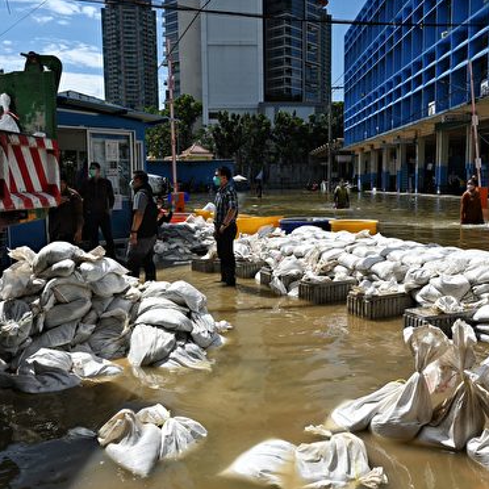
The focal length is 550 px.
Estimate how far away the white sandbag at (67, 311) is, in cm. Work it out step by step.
Edges: (44, 320), (91, 305)
Actual span ≈ 38.0 cm
Span in pixels = √((91 - 44)² + (320 - 305)²) = 49 px
Depth = focal length × actual span / span in pixels = 550 × 38.0 / 49 = 426.5 cm
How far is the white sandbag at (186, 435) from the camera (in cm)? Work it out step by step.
Edges: (161, 434), (207, 434)
Actual span ≈ 23.9 cm
Span in pixels = 207 - 161 = 46 px
Depth = focal length × actual span / span in pixels = 550 × 23.9 / 46 = 285.8 cm
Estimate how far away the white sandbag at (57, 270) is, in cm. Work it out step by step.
Edges: (38, 276), (75, 264)
Actual span ≈ 29.7 cm
Span in pixels = √((75 - 38)² + (276 - 264)²) = 39 px
Depth = focal length × actual span / span in pixels = 550 × 29.7 / 39 = 418.8 cm
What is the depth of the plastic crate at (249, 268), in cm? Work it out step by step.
Edges: (236, 266), (262, 266)
Actual span ≈ 37.0 cm
Span in pixels = 262 - 236 = 26 px
Depth = focal length × actual span / span in pixels = 550 × 37.0 / 26 = 782.7 cm
